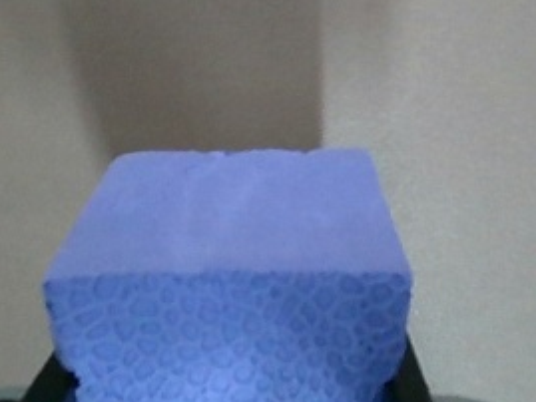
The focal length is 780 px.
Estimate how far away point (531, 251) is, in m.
0.238
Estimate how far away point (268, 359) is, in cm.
12.5
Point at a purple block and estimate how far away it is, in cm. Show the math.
Pixel: (228, 289)
Edge pixels: (58, 353), (401, 353)
Span in pixels = 401 - 58 = 343 px
True span ~ 5.5 cm
Depth = focal length * true span / span in pixels = 780 * 5.5 / 343 = 12.5 cm
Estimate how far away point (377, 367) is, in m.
0.126
